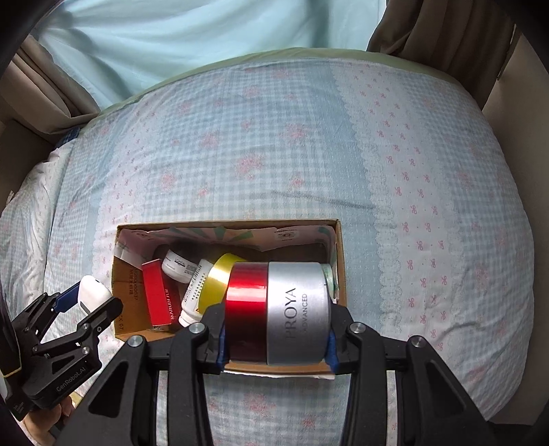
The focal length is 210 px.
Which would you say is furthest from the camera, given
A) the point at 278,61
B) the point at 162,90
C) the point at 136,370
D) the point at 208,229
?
the point at 162,90

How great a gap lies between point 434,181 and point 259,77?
443 millimetres

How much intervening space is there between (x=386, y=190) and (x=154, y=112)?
0.59m

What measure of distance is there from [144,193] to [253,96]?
310 mm

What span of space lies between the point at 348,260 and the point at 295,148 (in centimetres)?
20.5

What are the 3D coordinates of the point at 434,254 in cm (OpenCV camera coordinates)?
(26.4, 3.3, 27.2)

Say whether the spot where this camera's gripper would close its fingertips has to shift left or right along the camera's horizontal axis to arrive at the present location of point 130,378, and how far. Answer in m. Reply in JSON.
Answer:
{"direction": "left", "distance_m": 0.046}

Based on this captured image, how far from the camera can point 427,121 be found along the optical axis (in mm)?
317

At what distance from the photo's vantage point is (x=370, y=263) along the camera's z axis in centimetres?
29.0

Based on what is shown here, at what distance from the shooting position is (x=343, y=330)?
0.08 meters

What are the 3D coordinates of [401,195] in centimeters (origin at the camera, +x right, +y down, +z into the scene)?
(21.1, -6.4, 29.9)

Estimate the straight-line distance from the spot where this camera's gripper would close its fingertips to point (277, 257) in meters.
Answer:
0.18

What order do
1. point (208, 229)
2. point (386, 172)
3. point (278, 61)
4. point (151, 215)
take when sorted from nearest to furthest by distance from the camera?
point (208, 229)
point (386, 172)
point (151, 215)
point (278, 61)

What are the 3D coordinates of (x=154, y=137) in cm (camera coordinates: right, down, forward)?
(-29.2, -23.6, 41.0)

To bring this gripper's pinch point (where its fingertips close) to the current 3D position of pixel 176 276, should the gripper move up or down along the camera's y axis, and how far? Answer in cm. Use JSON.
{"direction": "down", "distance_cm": 2.4}

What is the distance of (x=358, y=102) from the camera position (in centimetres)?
34.9

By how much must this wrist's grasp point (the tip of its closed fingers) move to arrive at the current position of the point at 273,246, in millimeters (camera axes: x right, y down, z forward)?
(-2, -20, 163)

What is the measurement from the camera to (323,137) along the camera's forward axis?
0.34 meters

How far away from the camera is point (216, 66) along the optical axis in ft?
1.43

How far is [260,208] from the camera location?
0.33 meters

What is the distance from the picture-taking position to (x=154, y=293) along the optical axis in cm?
28.1

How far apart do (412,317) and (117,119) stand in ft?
2.97

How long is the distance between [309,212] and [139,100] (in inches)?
24.72

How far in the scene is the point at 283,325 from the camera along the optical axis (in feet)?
0.24

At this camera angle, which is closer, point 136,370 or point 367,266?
point 136,370

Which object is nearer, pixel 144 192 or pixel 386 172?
pixel 386 172

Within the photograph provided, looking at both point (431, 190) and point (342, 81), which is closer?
point (431, 190)
